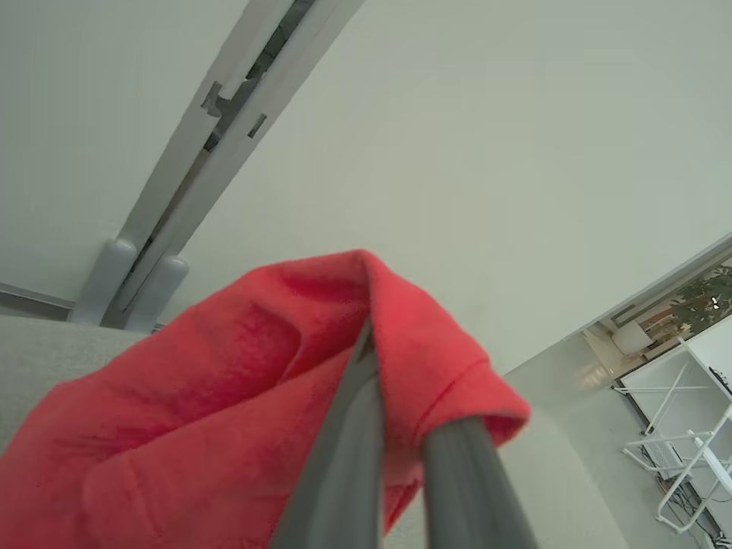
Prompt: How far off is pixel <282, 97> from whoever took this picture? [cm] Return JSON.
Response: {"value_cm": 42.7}

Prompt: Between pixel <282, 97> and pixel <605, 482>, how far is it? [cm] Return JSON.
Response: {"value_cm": 270.4}

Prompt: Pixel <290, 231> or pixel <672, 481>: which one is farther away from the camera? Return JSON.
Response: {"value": "pixel <672, 481>"}

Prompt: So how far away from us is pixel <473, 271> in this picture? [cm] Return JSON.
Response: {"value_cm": 70.9}

